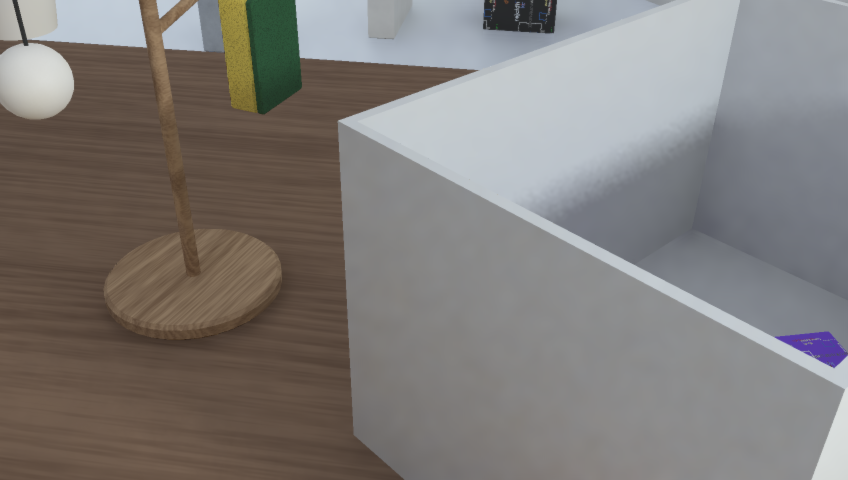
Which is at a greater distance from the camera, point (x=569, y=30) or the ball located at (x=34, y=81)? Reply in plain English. Point (x=569, y=30), it's more distant.
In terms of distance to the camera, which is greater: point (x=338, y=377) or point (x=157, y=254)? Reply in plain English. Point (x=157, y=254).
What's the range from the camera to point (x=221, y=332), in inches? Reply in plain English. I'd estimate 24.8 inches.
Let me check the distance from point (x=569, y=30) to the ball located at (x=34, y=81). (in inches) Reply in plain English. Approximately 129.4 inches.
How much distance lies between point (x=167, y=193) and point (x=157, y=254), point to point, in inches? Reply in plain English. Roughly 4.9 inches in a straight line.
